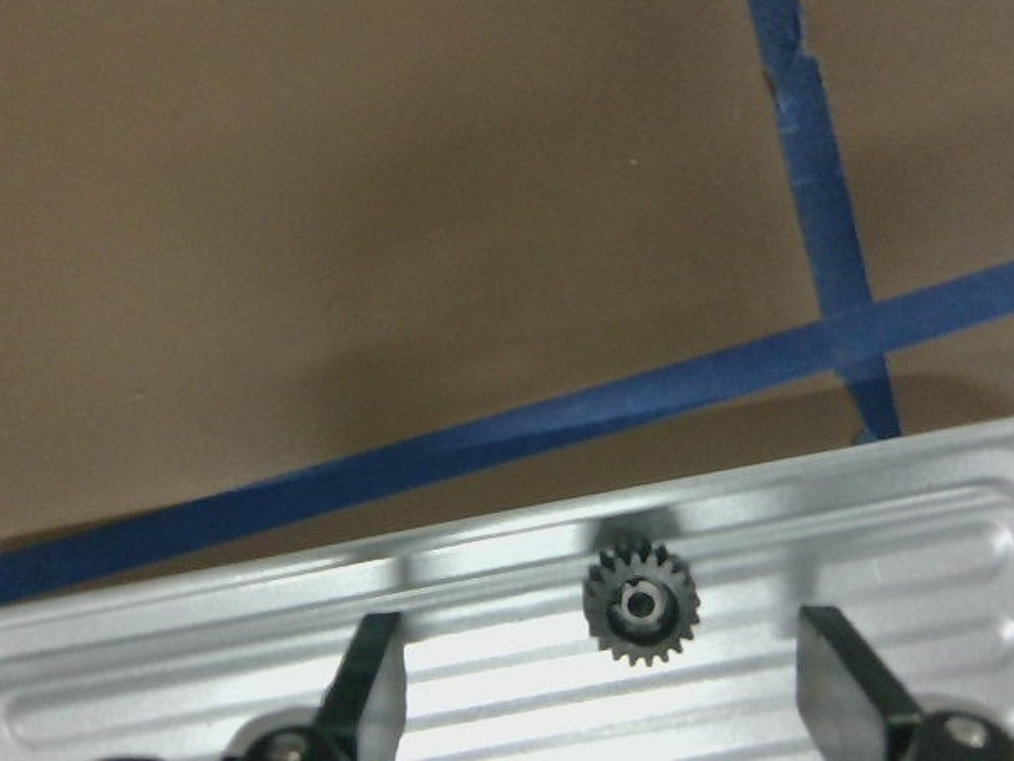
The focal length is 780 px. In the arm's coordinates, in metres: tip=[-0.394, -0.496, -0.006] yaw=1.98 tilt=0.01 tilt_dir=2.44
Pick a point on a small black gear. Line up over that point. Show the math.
Small black gear: at (642, 602)
Spot straight below the gripper: (597, 639)
Gap right in the image ~ 0.008 m
Gap up in the image ~ 0.014 m
Image right, in the arm's axes = (cos(yaw), sin(yaw)) = (cos(1.98), sin(1.98)) = (-0.398, 0.917)
Image up, in the arm's axes = (-sin(yaw), cos(yaw)) = (-0.917, -0.398)
Move = gap right * image right + gap up * image up = 0.008 * (-0.398, 0.917) + 0.014 * (-0.917, -0.398) = (-0.016, 0.002) m
Target = tip + move = (-0.394, -0.496) + (-0.016, 0.002) = (-0.410, -0.494) m
Length of the move = sqrt((-0.016)**2 + 0.002**2) = 0.016 m
Already lined up (within 0.02 m)? 0.016 < 0.02, so yes
